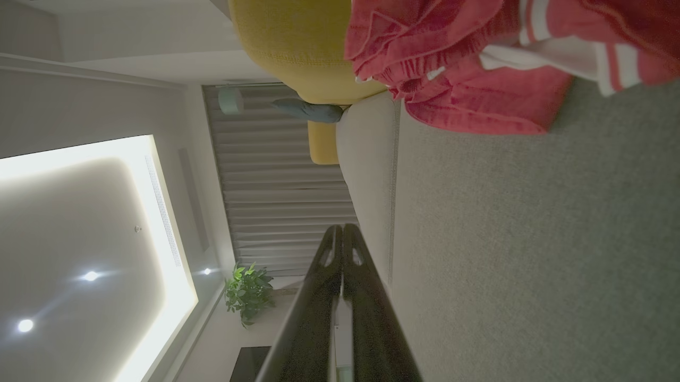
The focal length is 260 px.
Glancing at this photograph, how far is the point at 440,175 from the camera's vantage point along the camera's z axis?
0.243 meters

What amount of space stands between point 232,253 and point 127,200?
206.1 centimetres

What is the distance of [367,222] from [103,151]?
2.578 m

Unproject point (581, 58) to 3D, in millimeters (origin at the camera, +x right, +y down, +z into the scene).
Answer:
(94, -60, 97)

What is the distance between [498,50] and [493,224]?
0.341 ft

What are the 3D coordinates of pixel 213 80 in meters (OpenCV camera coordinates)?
(-1.586, -1.643, 3.225)

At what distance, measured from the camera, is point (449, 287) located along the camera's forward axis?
0.788ft

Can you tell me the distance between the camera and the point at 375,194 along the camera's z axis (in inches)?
28.78

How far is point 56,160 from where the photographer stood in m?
1.768

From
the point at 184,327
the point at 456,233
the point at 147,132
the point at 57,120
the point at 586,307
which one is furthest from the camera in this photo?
the point at 184,327

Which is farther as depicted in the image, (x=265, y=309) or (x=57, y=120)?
(x=265, y=309)

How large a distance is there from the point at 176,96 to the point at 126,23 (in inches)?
79.87

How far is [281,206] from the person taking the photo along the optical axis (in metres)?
4.111

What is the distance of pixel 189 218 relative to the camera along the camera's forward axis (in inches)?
142.72

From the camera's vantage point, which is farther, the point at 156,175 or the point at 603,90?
the point at 156,175

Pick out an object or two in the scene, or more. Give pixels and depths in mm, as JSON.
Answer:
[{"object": "garment", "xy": [478, 101], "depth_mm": 161}, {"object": "potted plant", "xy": [247, 294], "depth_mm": 3580}, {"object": "yellow cushion", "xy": [297, 48], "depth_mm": 484}, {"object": "curtains", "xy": [281, 185], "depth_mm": 4004}]

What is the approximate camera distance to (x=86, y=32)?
1.543 m

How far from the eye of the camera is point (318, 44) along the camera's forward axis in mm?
478
